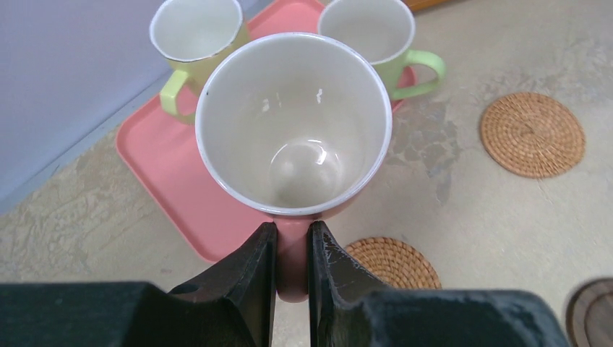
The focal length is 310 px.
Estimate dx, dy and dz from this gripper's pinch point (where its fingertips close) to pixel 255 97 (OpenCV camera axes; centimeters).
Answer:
(-2.0, -6.5, 0.7)

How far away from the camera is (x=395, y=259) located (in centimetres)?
29.1

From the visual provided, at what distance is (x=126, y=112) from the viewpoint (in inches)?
15.09

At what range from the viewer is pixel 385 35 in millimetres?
283

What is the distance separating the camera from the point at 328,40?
133 mm

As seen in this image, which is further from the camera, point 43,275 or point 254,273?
point 43,275

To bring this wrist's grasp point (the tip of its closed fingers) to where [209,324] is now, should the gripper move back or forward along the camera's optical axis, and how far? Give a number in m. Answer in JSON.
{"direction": "back", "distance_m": 0.101}

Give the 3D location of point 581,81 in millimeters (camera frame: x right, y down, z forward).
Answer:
(297, -105, 338)

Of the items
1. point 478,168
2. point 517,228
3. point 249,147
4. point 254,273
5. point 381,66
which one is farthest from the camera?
point 478,168

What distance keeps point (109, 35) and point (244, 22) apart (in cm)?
18.0

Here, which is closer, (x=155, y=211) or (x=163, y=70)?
(x=155, y=211)

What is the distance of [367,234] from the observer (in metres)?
0.304

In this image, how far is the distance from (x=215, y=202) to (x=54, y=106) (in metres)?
0.220

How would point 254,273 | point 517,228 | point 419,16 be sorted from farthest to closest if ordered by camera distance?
point 419,16 > point 517,228 > point 254,273

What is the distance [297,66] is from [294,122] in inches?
1.34

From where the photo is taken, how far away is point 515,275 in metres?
0.279

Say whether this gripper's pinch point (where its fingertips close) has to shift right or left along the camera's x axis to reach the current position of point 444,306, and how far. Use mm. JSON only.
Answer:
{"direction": "right", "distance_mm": 21}

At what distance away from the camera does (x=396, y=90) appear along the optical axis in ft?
1.037

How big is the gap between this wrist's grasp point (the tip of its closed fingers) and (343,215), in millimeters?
170

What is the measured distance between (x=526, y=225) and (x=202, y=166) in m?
0.335

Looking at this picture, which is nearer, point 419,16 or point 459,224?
point 459,224

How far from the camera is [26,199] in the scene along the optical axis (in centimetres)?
35.5

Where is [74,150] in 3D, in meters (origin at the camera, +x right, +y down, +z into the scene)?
(-0.287, -0.031, 0.372)

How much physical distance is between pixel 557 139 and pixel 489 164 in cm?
7.3

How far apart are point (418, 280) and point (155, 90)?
0.377 m

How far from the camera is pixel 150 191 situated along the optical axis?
330 mm

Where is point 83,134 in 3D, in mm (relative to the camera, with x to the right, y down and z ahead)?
(-286, -52, 387)
